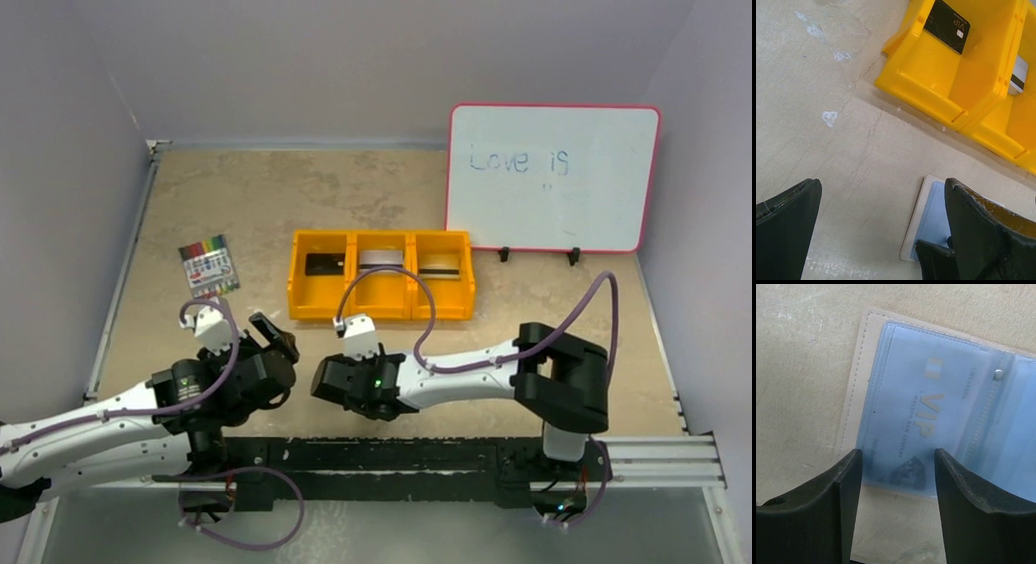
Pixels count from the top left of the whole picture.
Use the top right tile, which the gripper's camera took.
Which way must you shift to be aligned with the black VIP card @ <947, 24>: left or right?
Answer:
right
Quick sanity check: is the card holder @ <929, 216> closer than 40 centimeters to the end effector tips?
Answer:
yes
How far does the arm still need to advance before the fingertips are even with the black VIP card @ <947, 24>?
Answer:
approximately 26.3 centimeters
